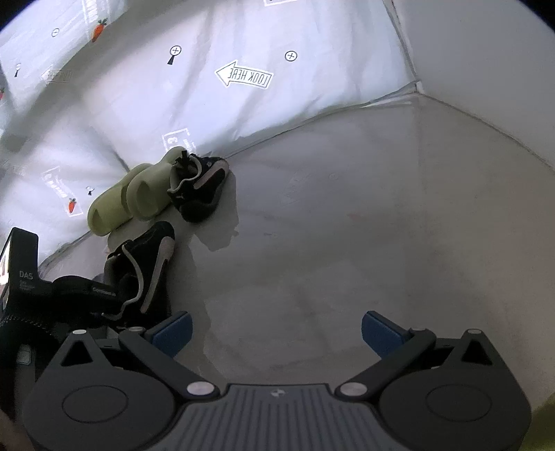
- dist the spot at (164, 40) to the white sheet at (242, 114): 298 mm
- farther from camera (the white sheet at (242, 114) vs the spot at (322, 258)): The white sheet at (242, 114)
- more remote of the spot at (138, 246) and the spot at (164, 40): The spot at (164, 40)
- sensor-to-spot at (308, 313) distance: 244 mm
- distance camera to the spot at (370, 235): 282 mm
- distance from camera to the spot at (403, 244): 254 mm
